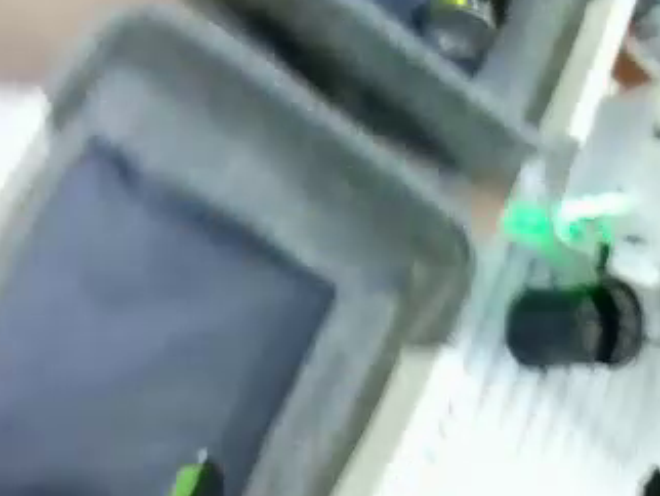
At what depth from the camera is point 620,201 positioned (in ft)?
2.044

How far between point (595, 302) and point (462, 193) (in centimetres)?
26.4

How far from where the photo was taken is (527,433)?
0.657 meters

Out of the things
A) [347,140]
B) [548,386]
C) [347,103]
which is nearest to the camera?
[347,140]

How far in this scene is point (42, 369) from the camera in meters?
0.342

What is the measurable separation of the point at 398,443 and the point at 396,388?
38mm

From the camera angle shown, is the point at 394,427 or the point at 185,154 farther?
the point at 185,154

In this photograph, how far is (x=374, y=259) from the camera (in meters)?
0.416

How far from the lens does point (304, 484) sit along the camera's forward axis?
1.259ft

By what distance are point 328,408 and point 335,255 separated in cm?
8.5

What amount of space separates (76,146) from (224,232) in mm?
91

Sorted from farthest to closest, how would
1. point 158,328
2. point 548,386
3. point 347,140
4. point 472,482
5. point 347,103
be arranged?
point 548,386
point 472,482
point 347,103
point 158,328
point 347,140

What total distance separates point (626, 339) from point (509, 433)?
0.447ft

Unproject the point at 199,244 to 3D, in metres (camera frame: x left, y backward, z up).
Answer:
(0.069, -0.391, 0.002)

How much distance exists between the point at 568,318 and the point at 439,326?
0.297 metres

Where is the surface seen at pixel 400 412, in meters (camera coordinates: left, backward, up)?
(-0.034, -0.348, -0.079)

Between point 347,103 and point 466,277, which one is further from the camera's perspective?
point 347,103

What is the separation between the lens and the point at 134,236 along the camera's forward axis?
1.231 ft

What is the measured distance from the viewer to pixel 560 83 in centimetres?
43.7

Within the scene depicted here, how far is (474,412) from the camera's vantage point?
631 millimetres

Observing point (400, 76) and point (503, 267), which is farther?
point (503, 267)

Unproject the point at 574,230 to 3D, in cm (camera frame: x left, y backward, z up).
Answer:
(-23.0, -67.5, 1.9)

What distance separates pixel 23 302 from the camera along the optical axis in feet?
1.129
